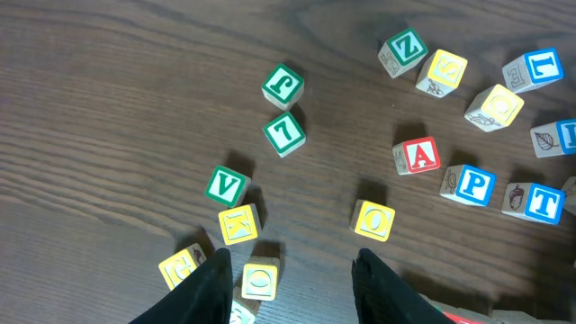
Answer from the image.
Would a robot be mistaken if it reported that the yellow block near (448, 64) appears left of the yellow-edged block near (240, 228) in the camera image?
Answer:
yes
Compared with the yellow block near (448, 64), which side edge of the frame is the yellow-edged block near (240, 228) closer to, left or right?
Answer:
left
